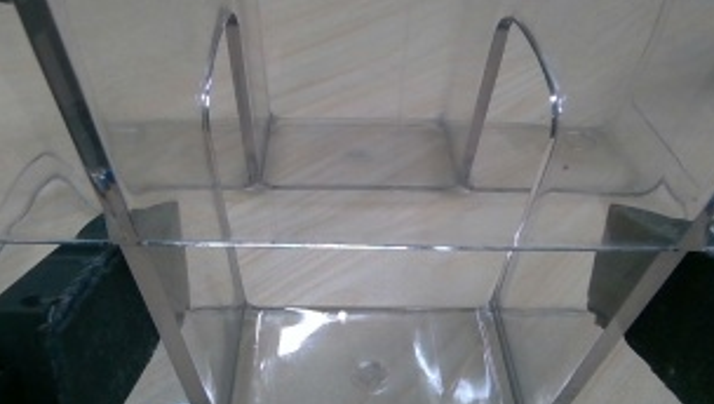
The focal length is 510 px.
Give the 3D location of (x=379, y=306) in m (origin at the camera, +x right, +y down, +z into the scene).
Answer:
(0.007, 0.034, 0.167)

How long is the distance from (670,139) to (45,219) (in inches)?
3.23

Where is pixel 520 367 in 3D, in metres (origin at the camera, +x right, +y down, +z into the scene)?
(0.046, 0.047, 0.146)

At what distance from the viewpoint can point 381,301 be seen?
0.168m

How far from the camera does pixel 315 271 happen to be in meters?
0.176

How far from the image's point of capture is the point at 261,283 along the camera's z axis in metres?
0.172

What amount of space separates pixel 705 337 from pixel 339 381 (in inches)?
3.54

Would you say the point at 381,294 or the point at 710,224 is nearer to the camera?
the point at 710,224

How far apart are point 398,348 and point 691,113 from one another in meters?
0.110

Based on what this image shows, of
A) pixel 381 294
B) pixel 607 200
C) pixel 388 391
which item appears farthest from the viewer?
pixel 381 294

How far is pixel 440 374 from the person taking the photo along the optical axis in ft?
0.476

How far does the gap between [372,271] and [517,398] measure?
0.203ft

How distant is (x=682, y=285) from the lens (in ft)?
0.266

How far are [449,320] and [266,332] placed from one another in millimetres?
57

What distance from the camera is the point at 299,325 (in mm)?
161

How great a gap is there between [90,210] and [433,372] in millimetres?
108

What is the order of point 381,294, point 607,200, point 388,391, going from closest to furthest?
point 607,200, point 388,391, point 381,294

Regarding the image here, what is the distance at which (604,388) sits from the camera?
0.477 ft

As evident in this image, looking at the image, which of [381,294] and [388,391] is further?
[381,294]

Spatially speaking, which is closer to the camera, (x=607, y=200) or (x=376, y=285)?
(x=607, y=200)

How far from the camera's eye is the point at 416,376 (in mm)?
144

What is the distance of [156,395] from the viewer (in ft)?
0.443

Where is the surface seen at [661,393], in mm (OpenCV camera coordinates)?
(86, 54, 148)
